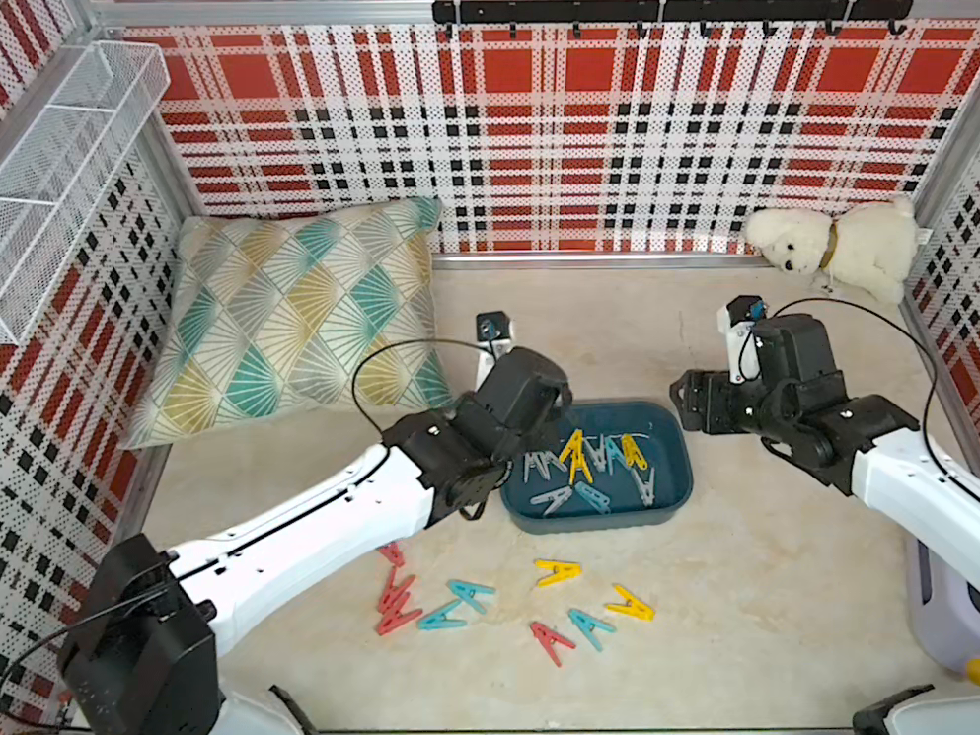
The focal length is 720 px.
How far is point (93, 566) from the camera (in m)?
0.95
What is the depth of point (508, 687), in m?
0.82
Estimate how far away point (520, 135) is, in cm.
111.6
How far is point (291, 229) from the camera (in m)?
1.06
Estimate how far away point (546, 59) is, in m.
1.01
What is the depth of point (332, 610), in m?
0.87
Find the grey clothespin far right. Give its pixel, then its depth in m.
(648, 488), 0.953 m
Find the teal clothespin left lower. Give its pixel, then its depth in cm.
(432, 621), 84.8 cm
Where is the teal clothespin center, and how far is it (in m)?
(591, 624), 0.849 m
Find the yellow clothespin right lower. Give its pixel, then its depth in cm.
(630, 603), 86.8 cm
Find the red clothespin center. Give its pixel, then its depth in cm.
(549, 640), 84.4 cm
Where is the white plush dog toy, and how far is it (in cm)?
(873, 248), 115.8 cm
